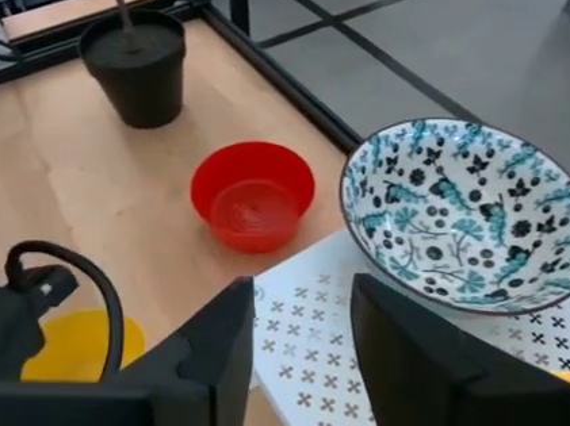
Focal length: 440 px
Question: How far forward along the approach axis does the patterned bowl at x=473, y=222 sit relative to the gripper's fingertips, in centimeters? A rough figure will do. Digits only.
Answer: 14

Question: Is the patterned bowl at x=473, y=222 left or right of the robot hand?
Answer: right

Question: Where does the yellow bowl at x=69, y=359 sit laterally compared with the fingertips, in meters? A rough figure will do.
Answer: left: 0.16

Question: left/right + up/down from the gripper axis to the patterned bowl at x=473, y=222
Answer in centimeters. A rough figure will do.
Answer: right: 11 and down: 4

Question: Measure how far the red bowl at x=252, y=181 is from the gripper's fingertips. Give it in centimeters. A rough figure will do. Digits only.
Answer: 36

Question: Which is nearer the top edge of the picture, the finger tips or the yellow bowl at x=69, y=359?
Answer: the finger tips

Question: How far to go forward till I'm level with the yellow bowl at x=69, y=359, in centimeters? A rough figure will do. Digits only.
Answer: 20

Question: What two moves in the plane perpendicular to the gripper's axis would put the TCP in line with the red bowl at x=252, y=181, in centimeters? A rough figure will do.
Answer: left: 2 and down: 7

